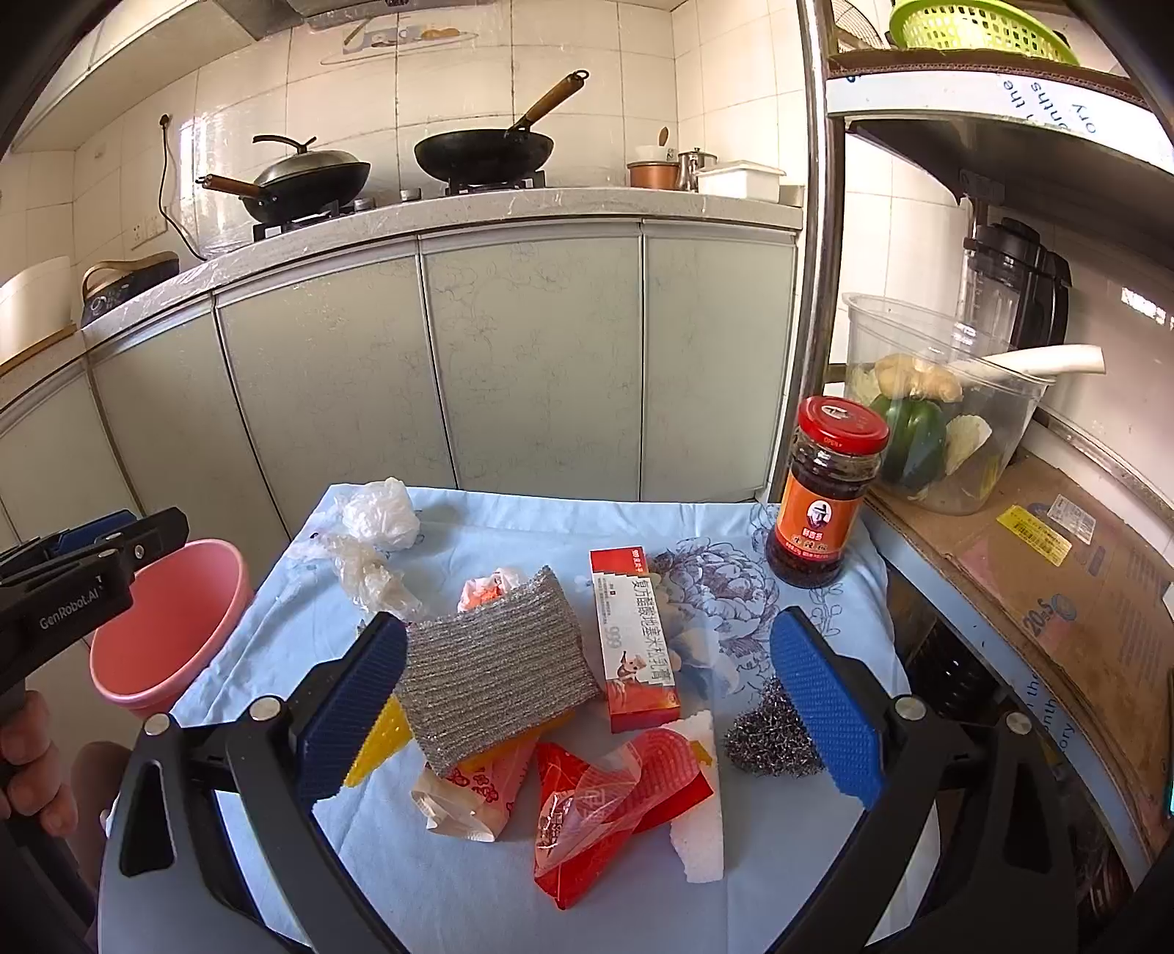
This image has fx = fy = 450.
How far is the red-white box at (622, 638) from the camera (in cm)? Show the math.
Physical size ≈ 4.0 cm
Edges: (600, 642), (663, 632)
Size in the image = √((663 - 600)² + (642 - 632)²) = 64 px
Depth = focal length · physical size / size in the image = 450 · 4.0 / 64 = 28.1 cm
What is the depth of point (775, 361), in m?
0.970
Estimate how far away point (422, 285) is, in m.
0.673
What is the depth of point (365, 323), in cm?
67.3
